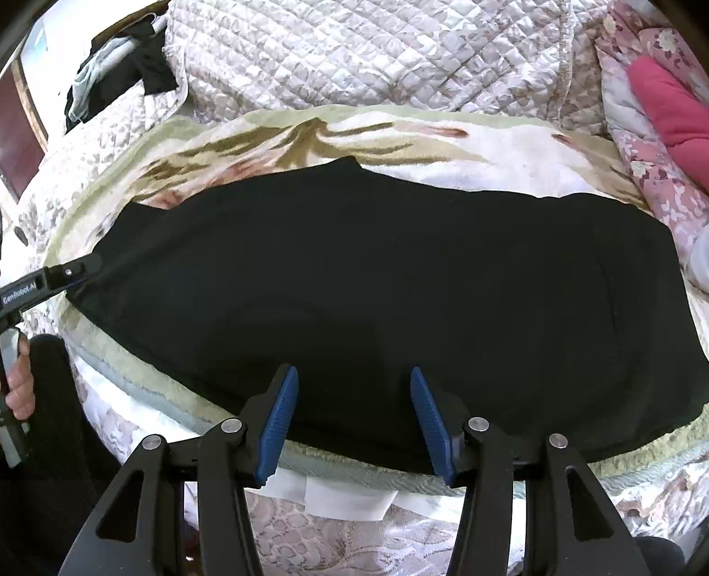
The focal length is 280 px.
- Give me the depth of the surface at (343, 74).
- 15.2 inches
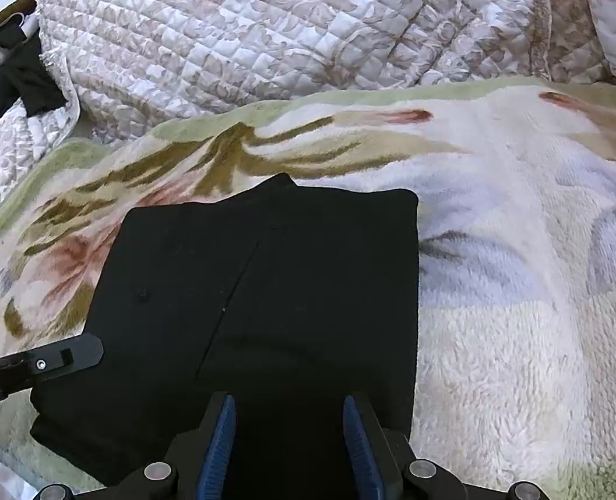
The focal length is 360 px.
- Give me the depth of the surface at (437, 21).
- 14.6 inches
